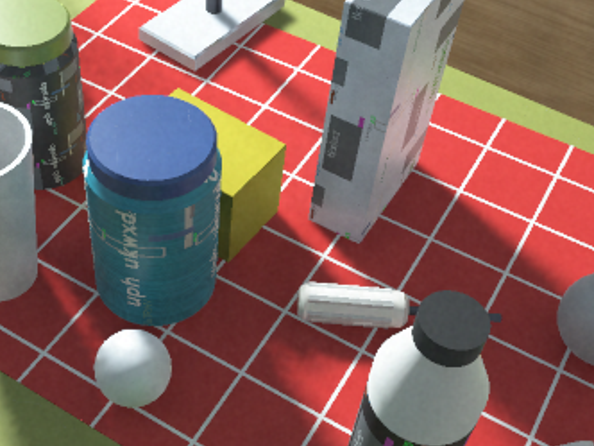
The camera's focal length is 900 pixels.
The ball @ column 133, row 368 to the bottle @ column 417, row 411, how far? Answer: Approximately 15.9 centimeters.
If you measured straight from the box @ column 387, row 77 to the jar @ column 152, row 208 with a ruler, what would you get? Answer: That's roughly 14.8 centimeters.
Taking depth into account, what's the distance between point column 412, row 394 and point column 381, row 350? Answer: Somewhere around 3.0 centimeters.
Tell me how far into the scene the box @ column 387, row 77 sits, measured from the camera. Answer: Somewhere near 49.6 centimeters.
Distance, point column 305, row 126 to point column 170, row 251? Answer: Close to 21.9 centimeters.
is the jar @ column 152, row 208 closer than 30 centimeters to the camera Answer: no
